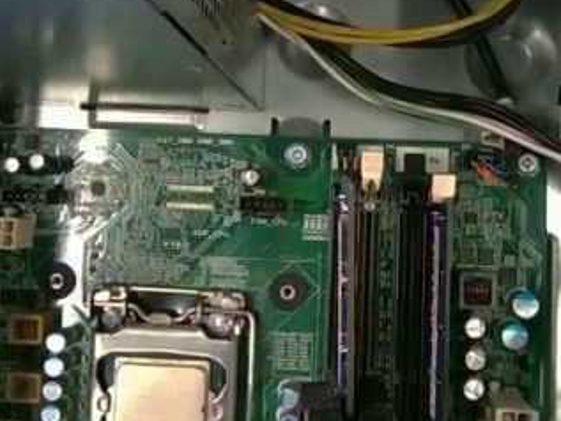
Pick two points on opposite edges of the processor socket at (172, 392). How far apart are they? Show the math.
Actual size ≈ 5.0 cm
Edges: (92, 390), (253, 395)
Size in the image = √((253 − 92)² + (395 − 390)²) = 161 px
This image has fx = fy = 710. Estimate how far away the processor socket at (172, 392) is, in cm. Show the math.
Depth = focal length × actual size / size in the image = 710 × 5.0 / 161 = 22.0 cm
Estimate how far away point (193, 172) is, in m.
0.23
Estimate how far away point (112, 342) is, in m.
0.22
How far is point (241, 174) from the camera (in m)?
0.22
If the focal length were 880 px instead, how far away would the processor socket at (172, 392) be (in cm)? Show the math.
Depth = focal length × actual size / size in the image = 880 × 5.0 / 161 = 27.3 cm
